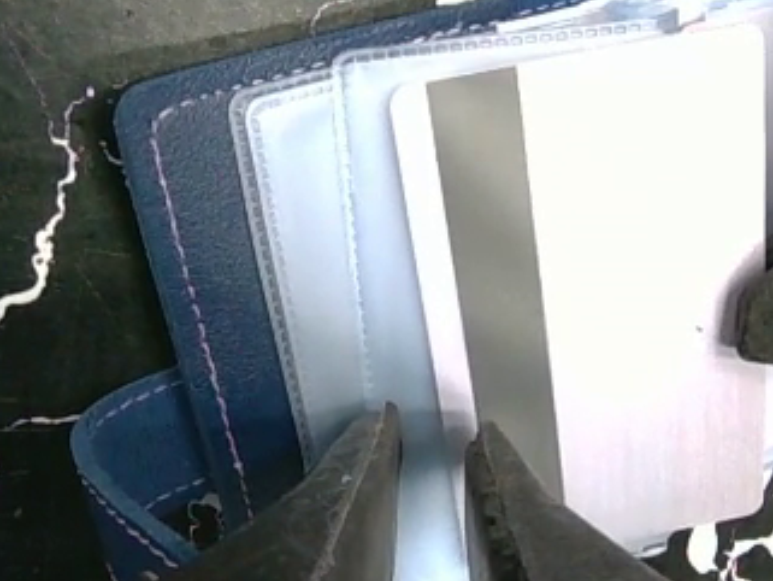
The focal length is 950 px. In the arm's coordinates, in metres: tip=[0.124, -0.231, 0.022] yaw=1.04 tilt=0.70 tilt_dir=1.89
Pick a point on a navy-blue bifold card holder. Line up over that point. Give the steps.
Navy-blue bifold card holder: pixel (494, 208)
Where the gripper would land: (426, 442)
Gap right in the picture ~ 0.009 m
Gap up in the picture ~ 0.038 m
Picture right, in the arm's axes = (cos(yaw), sin(yaw)) = (cos(1.04), sin(1.04)) = (0.506, 0.862)
Picture up, in the arm's axes = (-sin(yaw), cos(yaw)) = (-0.862, 0.506)
Move = gap right * picture right + gap up * picture up = 0.009 * (0.506, 0.862) + 0.038 * (-0.862, 0.506) = (-0.028, 0.027) m
Target = tip + move = (0.124, -0.231) + (-0.028, 0.027) = (0.096, -0.204) m
Length of the move = sqrt((-0.028)**2 + 0.027**2) = 0.039 m
Lined up before moving (within 0.02 m)? 0.039 >= 0.02, so no
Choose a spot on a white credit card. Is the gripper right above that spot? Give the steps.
White credit card: pixel (586, 189)
Where the gripper would land: (426, 442)
Gap right in the picture ~ 0.023 m
Gap up in the picture ~ 0.040 m
Picture right, in the arm's axes = (cos(yaw), sin(yaw)) = (cos(1.04), sin(1.04)) = (0.506, 0.862)
Picture up, in the arm's axes = (-sin(yaw), cos(yaw)) = (-0.862, 0.506)
Move = gap right * picture right + gap up * picture up = 0.023 * (0.506, 0.862) + 0.040 * (-0.862, 0.506) = (-0.023, 0.040) m
Target = tip + move = (0.124, -0.231) + (-0.023, 0.040) = (0.101, -0.191) m
Length of the move = sqrt((-0.023)**2 + 0.040**2) = 0.046 m
Lined up (within 0.02 m)? 0.046 >= 0.02, so no
